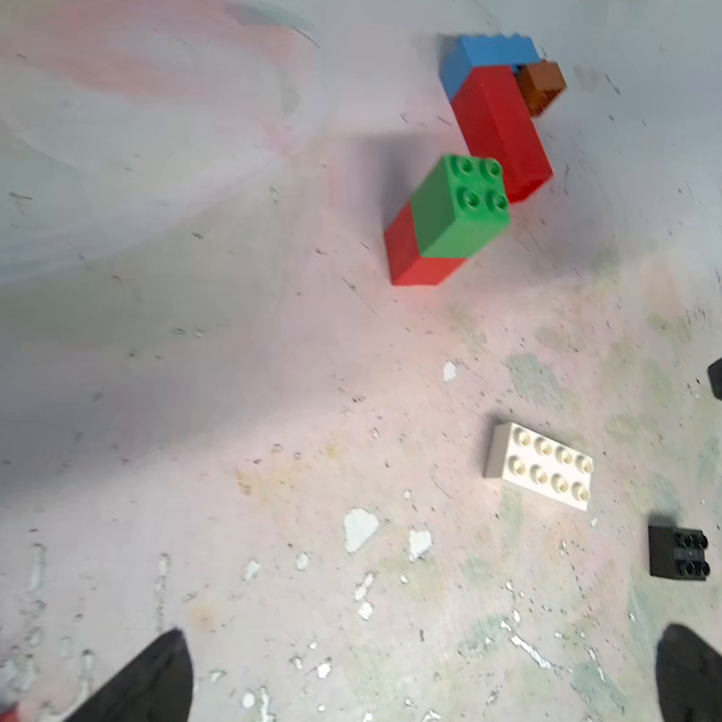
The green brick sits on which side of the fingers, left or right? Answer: Right.
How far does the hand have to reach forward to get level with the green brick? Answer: 17.1 cm.
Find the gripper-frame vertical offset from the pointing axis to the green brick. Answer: Up 5.0 cm.
